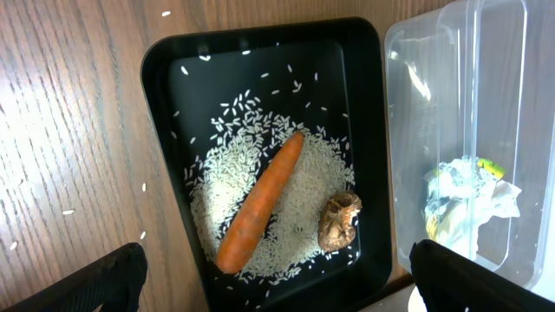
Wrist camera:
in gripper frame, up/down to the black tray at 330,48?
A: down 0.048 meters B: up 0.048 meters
B

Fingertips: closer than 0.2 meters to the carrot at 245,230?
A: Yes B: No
A

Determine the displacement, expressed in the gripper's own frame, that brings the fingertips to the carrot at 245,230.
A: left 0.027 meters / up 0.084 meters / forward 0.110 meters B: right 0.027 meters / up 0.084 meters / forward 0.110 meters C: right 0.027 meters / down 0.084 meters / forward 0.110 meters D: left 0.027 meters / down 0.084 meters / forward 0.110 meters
D

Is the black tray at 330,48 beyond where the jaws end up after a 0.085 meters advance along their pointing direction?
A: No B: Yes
B

